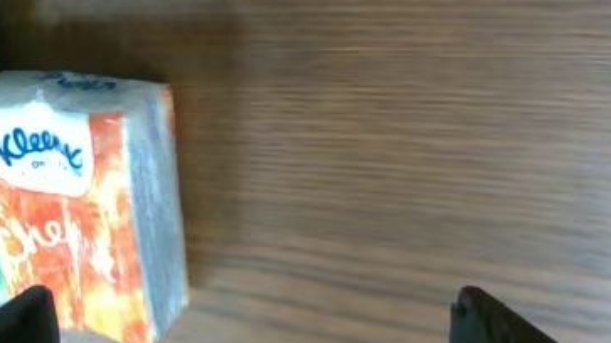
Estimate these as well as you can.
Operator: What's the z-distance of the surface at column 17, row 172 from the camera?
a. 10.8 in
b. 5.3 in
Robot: b
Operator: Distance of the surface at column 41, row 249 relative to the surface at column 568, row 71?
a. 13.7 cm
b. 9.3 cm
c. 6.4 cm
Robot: a
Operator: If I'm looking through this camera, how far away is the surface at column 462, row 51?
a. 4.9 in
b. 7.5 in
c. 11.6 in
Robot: a
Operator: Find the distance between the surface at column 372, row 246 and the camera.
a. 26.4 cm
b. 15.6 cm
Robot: b
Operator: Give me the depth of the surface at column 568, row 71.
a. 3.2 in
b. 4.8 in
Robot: b
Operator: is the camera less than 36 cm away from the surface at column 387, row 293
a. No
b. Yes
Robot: b
